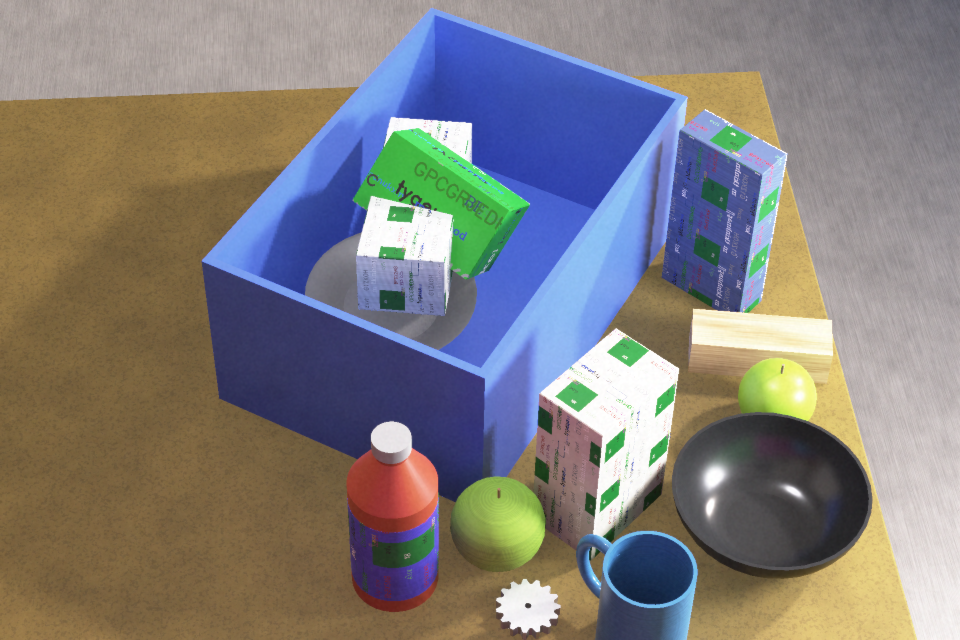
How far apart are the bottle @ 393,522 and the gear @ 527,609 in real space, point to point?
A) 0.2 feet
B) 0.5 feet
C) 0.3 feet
B)
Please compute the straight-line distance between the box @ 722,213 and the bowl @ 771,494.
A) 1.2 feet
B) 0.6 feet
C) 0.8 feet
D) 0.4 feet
C)
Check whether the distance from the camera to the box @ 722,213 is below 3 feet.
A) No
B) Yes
A)
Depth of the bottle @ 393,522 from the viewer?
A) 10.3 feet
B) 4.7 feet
B)
